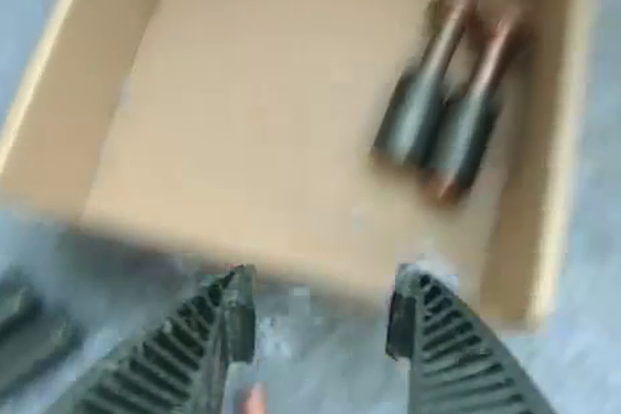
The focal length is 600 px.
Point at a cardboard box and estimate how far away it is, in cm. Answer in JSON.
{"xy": [230, 37], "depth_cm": 22.8}
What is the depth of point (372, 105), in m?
0.216
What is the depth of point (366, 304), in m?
0.198
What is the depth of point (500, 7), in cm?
21.7
